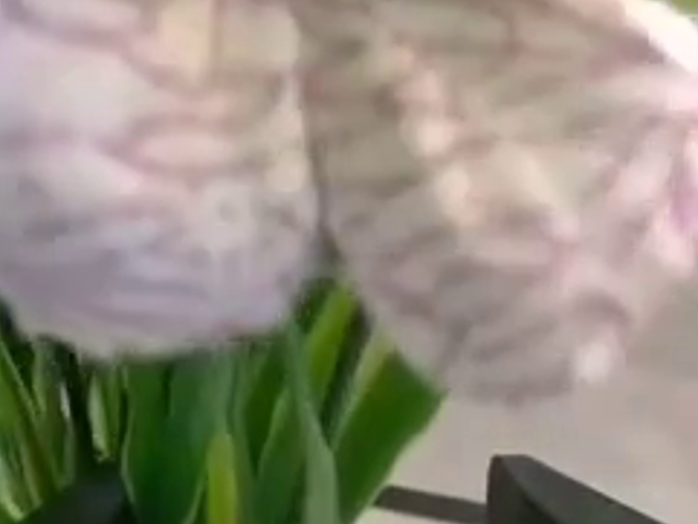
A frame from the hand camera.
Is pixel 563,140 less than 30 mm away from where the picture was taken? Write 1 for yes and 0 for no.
0

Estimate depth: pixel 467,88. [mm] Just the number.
58

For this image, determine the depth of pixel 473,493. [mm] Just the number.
1765

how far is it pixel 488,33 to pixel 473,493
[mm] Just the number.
1779

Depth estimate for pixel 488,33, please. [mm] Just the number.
57

